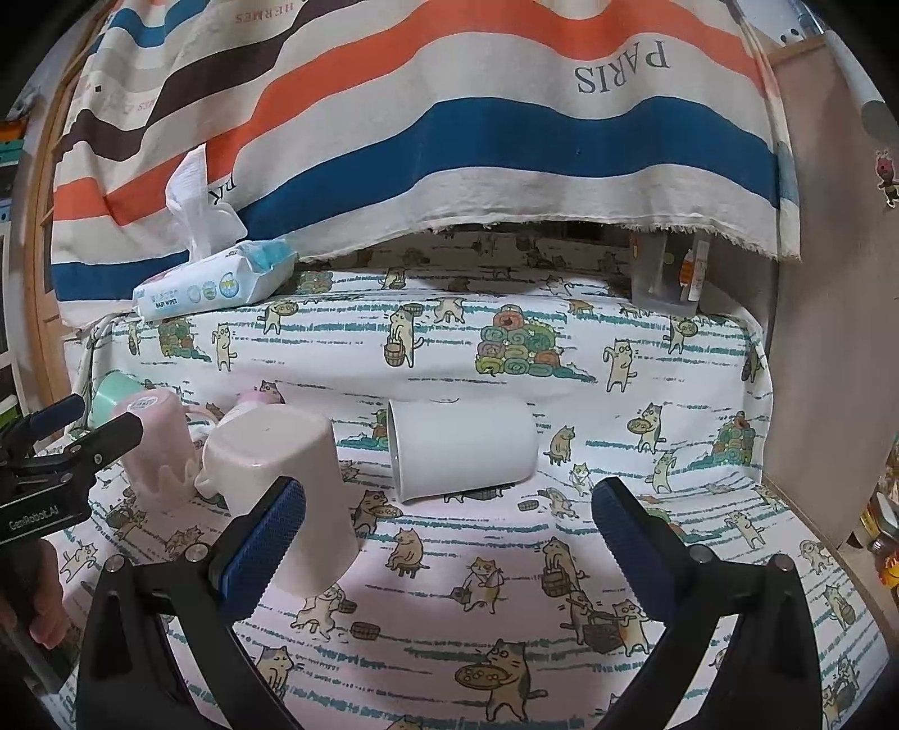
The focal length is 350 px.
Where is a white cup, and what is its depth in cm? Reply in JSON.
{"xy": [460, 445], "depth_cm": 24.6}
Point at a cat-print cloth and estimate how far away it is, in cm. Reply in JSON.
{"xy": [507, 581], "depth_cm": 19.1}
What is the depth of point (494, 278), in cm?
37.5
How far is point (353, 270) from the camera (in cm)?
39.9
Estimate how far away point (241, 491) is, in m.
0.146
